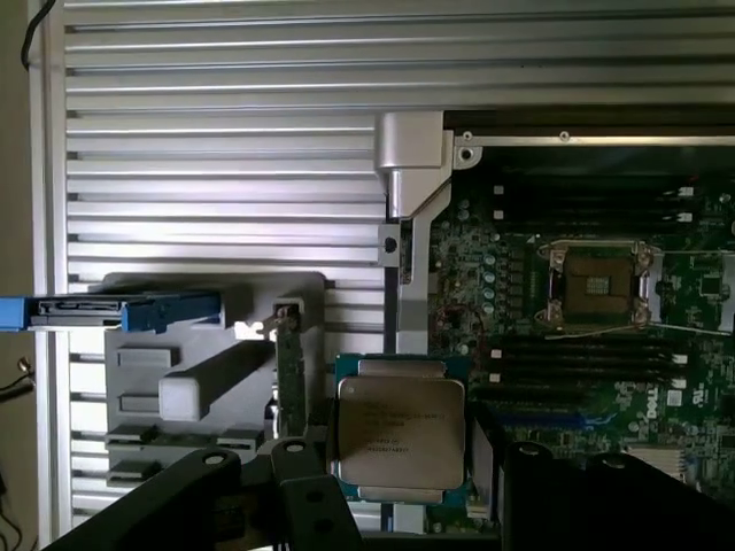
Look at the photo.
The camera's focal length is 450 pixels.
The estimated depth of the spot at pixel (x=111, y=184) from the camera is four hundred thirty-two millimetres.
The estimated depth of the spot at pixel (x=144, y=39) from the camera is four hundred twenty-six millimetres.
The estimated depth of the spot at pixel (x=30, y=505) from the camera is one thousand four hundred seventeen millimetres.
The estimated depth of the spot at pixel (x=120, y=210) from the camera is four hundred thirty-two millimetres.
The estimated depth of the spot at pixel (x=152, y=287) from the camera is four hundred thirty-one millimetres.
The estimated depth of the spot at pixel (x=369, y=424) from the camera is one hundred forty millimetres.
